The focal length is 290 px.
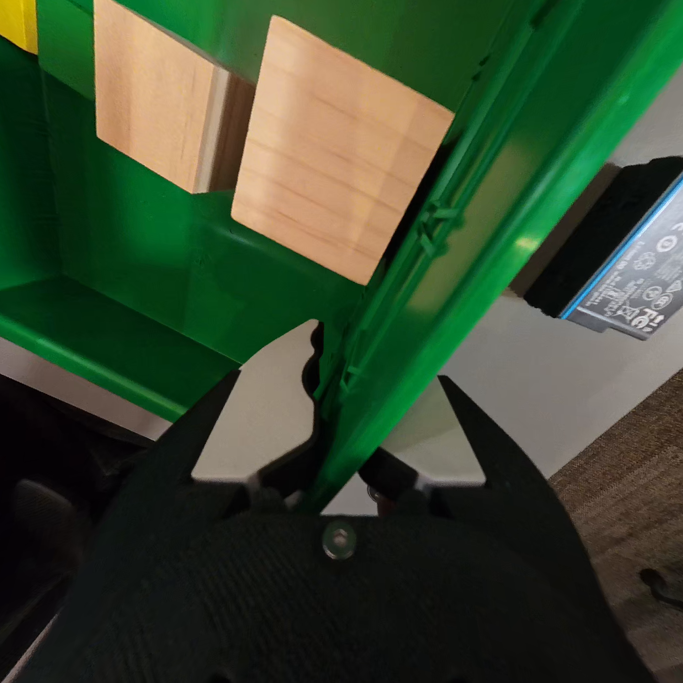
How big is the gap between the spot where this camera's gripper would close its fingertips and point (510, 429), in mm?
120

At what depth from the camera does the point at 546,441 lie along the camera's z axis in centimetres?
16.8

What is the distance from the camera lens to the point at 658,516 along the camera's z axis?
101.8 cm

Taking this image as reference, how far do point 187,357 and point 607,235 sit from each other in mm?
214

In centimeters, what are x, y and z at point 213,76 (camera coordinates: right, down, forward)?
(-3.9, -8.1, 8.8)

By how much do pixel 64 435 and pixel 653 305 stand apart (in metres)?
0.577

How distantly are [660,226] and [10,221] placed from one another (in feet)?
0.940

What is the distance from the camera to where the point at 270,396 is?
0.281 ft

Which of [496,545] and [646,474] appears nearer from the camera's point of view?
[496,545]

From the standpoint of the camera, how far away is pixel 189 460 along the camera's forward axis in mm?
67

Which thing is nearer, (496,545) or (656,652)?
(496,545)

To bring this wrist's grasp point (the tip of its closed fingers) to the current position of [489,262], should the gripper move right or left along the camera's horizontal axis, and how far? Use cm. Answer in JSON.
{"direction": "right", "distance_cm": 2.4}

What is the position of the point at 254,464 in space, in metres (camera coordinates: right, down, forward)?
(-0.020, 0.029, 0.067)

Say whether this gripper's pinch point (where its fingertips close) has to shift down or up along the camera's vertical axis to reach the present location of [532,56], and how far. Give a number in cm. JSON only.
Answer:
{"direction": "up", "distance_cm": 5.0}

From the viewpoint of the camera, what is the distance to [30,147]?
0.146 m

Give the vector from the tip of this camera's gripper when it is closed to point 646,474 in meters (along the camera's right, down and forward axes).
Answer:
(1.014, 0.450, 0.806)

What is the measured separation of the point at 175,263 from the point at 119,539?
0.507 ft

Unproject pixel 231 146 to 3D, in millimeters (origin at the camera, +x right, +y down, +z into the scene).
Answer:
(-42, -74, 109)

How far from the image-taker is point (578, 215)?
4.59 inches

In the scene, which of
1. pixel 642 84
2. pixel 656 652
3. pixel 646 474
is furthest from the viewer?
pixel 656 652

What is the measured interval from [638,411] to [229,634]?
1236 millimetres

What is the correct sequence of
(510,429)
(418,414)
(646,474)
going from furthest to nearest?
(646,474) > (510,429) > (418,414)

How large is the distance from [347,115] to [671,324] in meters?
0.161

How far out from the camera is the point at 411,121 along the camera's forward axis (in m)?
0.077

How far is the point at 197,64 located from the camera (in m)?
0.087

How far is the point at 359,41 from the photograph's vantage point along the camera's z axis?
106 mm

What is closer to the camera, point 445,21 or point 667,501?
point 445,21
